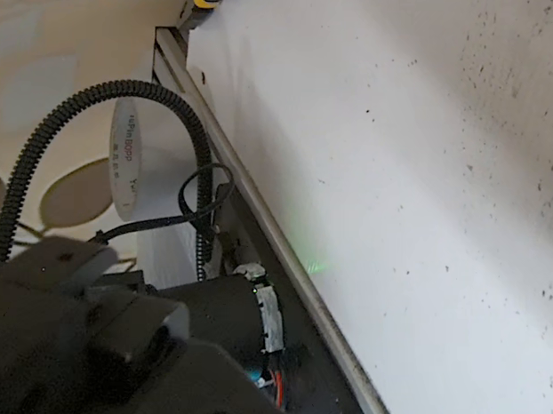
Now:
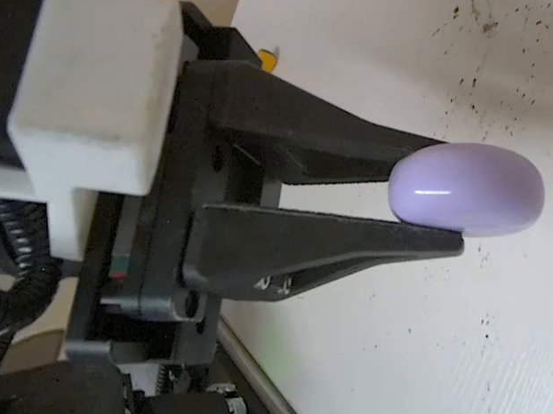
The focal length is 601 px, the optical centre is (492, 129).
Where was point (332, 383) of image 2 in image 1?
[363, 296]
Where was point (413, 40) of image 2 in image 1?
out of view
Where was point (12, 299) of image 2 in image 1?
moved
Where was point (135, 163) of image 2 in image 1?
moved
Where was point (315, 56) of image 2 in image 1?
out of view
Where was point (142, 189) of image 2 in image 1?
moved
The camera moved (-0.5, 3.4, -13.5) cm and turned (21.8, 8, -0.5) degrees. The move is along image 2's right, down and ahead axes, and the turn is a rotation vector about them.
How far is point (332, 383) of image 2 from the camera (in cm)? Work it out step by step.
In image 1: (363, 296)
Lens distortion: small, but non-square pixels can throw off triangulation
Estimated depth ≈ 37.8 cm
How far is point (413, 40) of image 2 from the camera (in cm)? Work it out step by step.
In image 1: out of view, so can't triangulate
Estimated depth ≈ 39.4 cm
